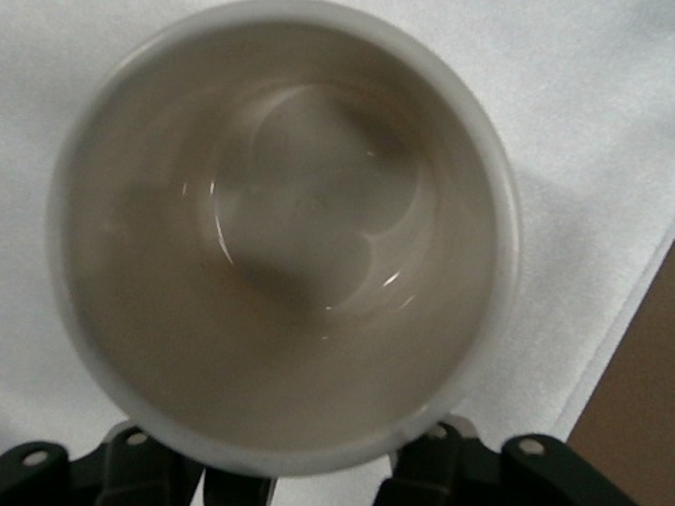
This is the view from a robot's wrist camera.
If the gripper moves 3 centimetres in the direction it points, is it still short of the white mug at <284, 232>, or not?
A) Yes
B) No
B
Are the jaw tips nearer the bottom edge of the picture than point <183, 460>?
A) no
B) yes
A
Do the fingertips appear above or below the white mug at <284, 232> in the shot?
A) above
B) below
B
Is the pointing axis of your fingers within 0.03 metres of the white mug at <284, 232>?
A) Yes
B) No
B
